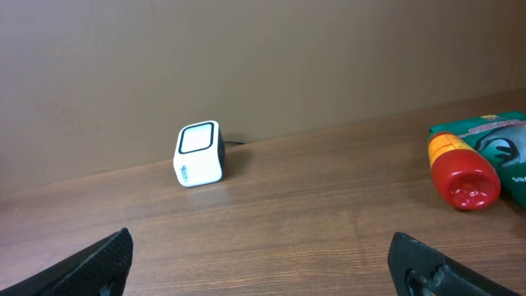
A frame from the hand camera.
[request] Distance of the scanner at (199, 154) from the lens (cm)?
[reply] About 50.2 centimetres from the camera.
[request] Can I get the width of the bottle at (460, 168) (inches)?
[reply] 2.5 inches or so.
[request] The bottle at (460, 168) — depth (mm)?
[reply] Close to 300 millimetres.
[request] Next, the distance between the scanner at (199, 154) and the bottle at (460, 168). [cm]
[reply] Just about 39.8 centimetres.
